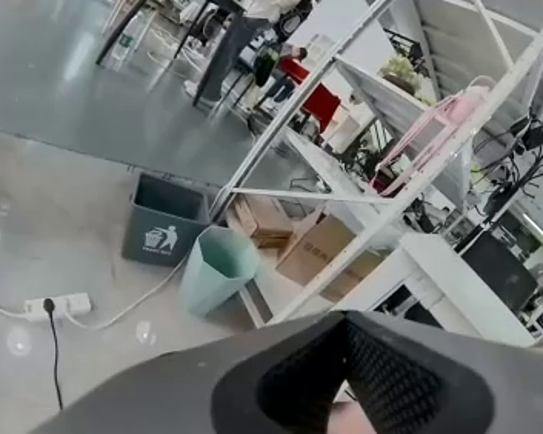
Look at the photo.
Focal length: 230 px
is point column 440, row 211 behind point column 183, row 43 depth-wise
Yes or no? No
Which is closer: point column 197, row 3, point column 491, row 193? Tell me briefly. I'd say point column 491, row 193.
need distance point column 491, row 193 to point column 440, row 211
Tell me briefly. That's roughly 0.5m.
